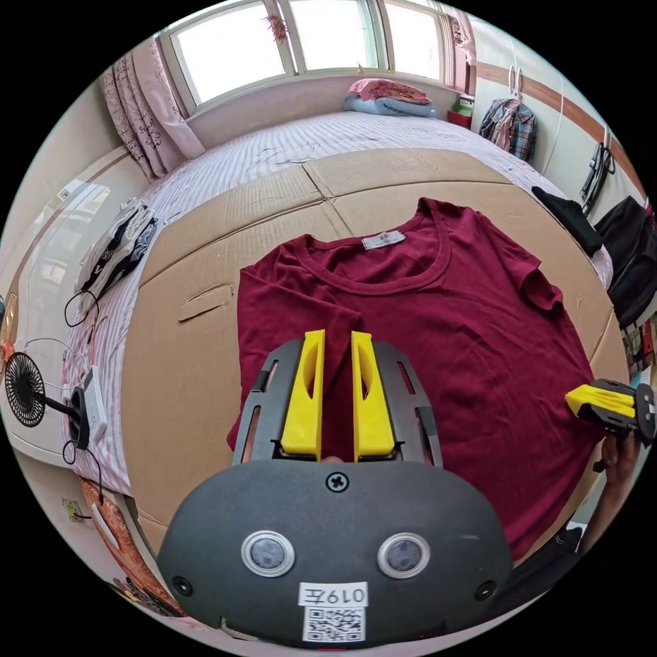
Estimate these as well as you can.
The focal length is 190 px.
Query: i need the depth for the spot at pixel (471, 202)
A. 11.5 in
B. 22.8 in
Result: A. 11.5 in
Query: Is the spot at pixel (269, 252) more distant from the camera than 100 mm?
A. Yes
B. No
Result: A. Yes
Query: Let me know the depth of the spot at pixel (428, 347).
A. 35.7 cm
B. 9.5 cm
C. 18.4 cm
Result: C. 18.4 cm
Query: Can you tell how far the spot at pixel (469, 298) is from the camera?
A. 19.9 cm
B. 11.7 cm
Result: A. 19.9 cm
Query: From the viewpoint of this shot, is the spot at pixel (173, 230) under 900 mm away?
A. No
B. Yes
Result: B. Yes
